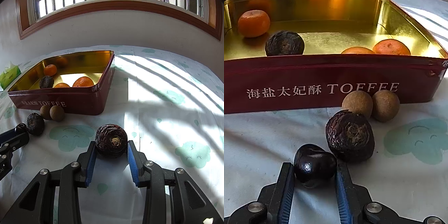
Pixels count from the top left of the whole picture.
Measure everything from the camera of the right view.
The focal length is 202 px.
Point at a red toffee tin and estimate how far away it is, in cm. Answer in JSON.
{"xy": [313, 87], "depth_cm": 15.0}
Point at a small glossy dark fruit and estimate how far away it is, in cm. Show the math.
Pixel: (313, 165)
Opposite edges: (294, 157), (332, 177)
Size in pixels = √((332 - 294)² + (177 - 157)²) = 43 px
Actual size ≈ 2.5 cm
Depth = focal length × actual size / size in pixels = 202 × 2.5 / 43 = 11.7 cm
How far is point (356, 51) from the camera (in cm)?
16.8
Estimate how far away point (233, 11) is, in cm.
24.5
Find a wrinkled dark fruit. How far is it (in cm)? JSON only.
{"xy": [350, 137], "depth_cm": 12.4}
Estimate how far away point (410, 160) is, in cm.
13.6
